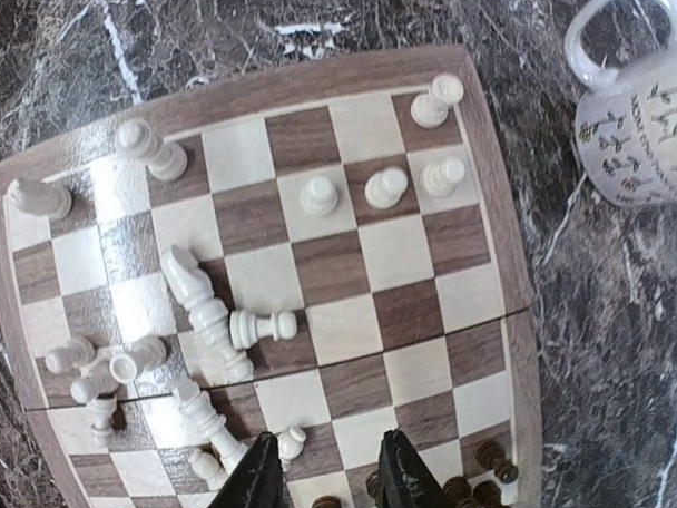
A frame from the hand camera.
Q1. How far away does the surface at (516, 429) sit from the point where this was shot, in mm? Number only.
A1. 179

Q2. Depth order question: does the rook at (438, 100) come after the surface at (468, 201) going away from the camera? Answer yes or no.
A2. no

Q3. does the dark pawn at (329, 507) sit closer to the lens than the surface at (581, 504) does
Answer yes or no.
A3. yes

